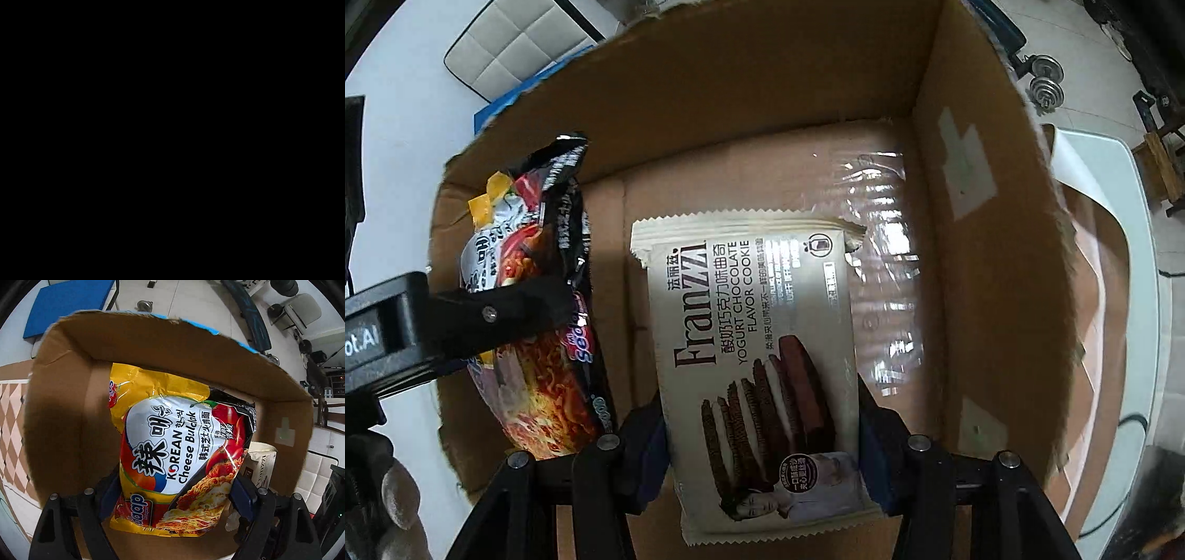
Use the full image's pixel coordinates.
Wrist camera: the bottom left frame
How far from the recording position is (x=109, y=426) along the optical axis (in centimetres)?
15.8

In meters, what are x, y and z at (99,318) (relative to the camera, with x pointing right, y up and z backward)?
(-0.052, 0.073, -0.068)

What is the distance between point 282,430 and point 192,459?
0.684 feet

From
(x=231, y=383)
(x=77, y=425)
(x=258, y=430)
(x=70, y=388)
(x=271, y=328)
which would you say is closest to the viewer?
(x=70, y=388)

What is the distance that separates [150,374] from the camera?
10.1cm

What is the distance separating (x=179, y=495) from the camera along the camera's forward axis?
86 mm

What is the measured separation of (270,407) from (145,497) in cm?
25.2

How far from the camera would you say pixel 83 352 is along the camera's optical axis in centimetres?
11.3

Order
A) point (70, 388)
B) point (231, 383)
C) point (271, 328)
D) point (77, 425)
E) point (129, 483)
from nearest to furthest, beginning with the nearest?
point (129, 483)
point (70, 388)
point (77, 425)
point (231, 383)
point (271, 328)

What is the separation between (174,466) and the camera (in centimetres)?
8.4

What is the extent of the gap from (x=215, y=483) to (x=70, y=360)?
0.545 feet

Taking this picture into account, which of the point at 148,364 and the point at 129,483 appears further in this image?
the point at 148,364

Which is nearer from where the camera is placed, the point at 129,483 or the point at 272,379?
the point at 129,483

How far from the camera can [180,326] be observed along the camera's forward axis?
76 mm

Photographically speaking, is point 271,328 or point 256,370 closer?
point 256,370

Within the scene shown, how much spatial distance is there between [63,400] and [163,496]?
0.405 ft

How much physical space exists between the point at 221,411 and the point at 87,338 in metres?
0.131

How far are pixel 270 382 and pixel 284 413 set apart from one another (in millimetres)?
107

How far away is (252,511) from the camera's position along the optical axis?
0.191 feet

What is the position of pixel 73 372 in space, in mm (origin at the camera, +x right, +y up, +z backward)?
(-101, 50, -108)

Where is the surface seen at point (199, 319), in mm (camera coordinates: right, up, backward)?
(217, 844, -909)

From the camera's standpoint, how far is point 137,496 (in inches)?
3.36

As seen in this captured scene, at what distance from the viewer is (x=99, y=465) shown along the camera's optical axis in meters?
0.157
